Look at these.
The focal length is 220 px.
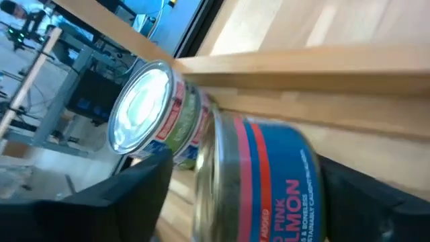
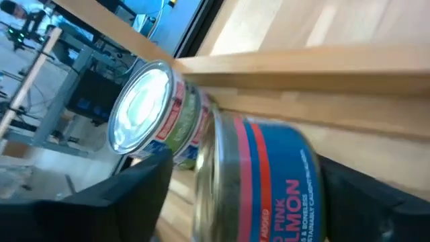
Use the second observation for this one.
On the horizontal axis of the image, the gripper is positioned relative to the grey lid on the right.
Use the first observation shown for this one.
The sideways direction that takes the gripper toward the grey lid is left.
